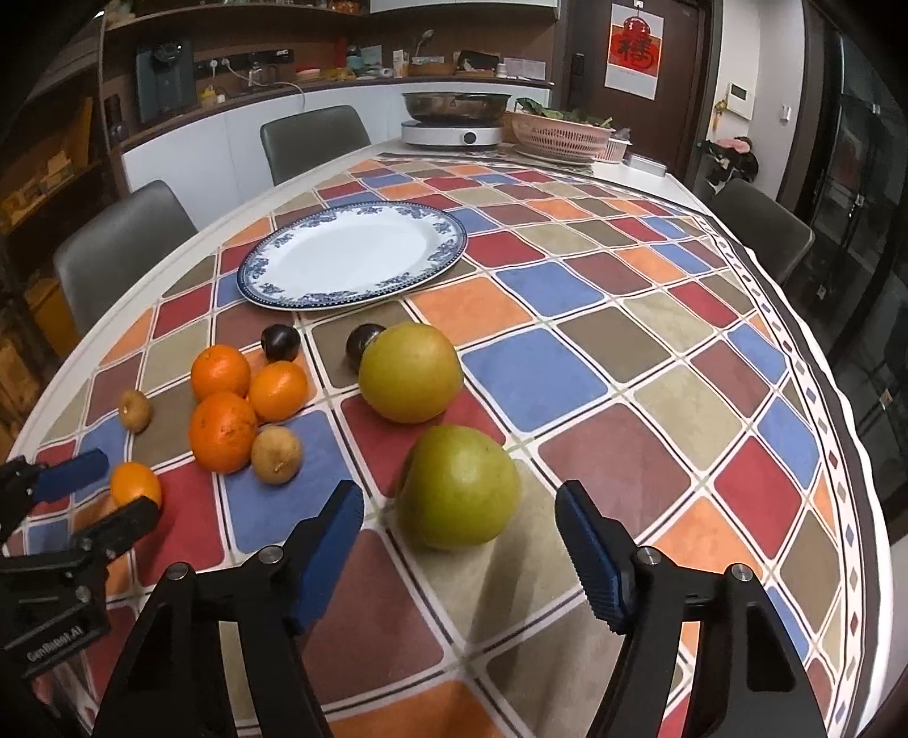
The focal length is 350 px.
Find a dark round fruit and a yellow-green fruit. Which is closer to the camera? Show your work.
Dark round fruit: pixel (282, 342), depth ≈ 19.2 cm
Yellow-green fruit: pixel (411, 375), depth ≈ 14.9 cm
Compare the depths: 14.9 < 19.2
Closer to the camera: yellow-green fruit
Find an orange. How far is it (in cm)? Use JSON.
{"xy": [222, 424], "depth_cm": 13.6}
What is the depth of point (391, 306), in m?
0.244
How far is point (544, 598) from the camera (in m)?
0.123
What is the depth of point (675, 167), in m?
1.617
